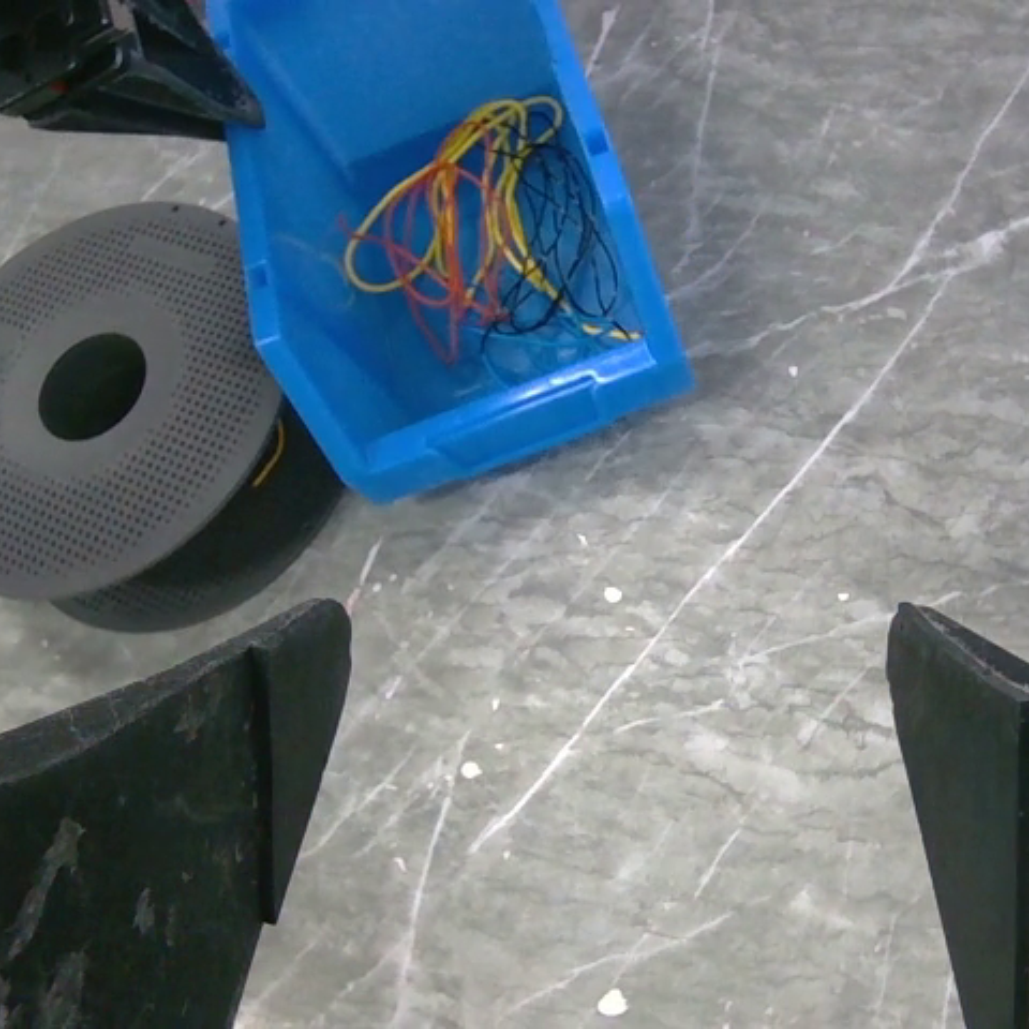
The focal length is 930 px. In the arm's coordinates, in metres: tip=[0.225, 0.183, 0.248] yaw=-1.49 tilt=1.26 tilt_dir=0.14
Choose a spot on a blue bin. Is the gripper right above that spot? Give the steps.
Blue bin: at (371, 73)
Going straight down, the gripper lands at: (752, 779)
Offset right in the image ~ -0.173 m
Offset up in the image ~ 0.338 m
Image right, in the arm's axes = (cos(yaw), sin(yaw)) = (cos(-1.49), sin(-1.49)) = (0.081, -0.997)
Image up, in the arm's axes = (-sin(yaw), cos(yaw)) = (0.997, 0.081)
Move = offset right * image right + offset up * image up = -0.173 * (0.081, -0.997) + 0.338 * (0.997, 0.081) = (0.323, 0.200) m
New position = tip + move = (0.225, 0.183) + (0.323, 0.200) = (0.548, 0.383) m
Distance to move = sqrt(0.323**2 + 0.200**2) = 0.380 m
Lined up (within 0.02 m)? 0.380 >= 0.02, so no
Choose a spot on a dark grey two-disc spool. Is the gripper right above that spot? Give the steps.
Dark grey two-disc spool: at (121, 487)
Going straight down, the gripper lands at: (752, 779)
Offset right in the image ~ -0.258 m
Offset up in the image ~ 0.116 m
Image right, in the arm's axes = (cos(yaw), sin(yaw)) = (cos(-1.49), sin(-1.49)) = (0.081, -0.997)
Image up, in the arm's axes = (-sin(yaw), cos(yaw)) = (0.997, 0.081)
Move = offset right * image right + offset up * image up = -0.258 * (0.081, -0.997) + 0.116 * (0.997, 0.081) = (0.095, 0.267) m
New position = tip + move = (0.225, 0.183) + (0.095, 0.267) = (0.320, 0.450) m
Distance to move = sqrt(0.095**2 + 0.267**2) = 0.283 m
Lined up (within 0.02 m)? 0.283 >= 0.02, so no
